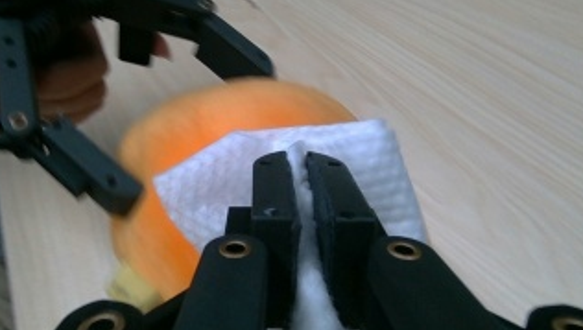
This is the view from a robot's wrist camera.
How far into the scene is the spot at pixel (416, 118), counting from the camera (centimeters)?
27.0

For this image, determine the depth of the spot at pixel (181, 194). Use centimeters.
11.0

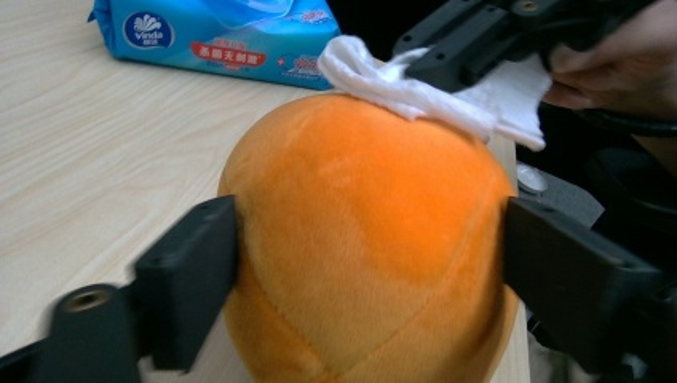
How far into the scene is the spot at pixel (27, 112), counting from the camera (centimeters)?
21.8

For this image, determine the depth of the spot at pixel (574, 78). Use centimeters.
17.1

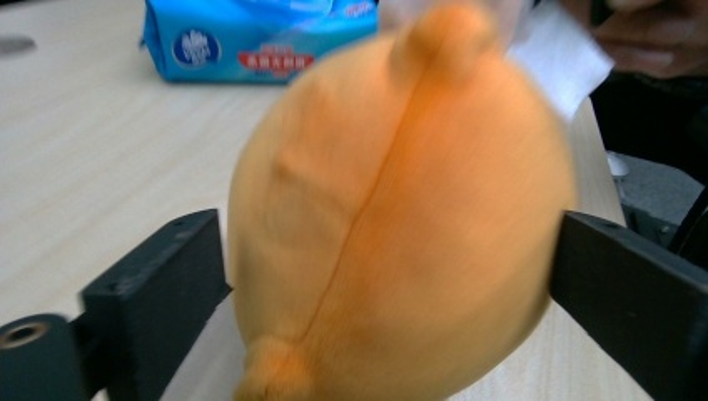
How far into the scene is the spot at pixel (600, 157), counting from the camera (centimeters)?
29.1

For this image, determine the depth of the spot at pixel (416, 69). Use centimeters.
7.4

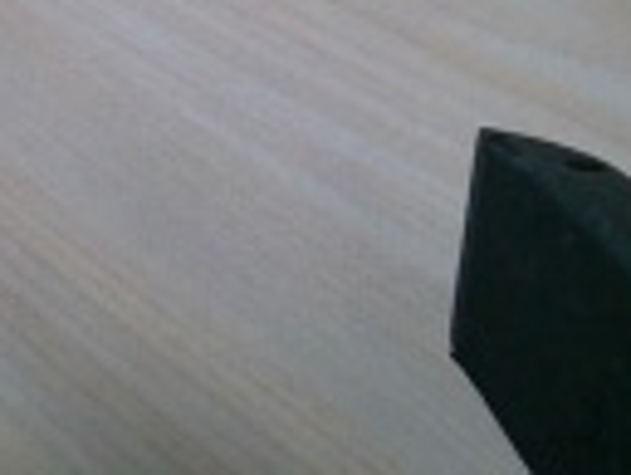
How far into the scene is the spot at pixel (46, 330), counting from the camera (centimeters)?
13.7

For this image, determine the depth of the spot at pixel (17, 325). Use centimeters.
13.7

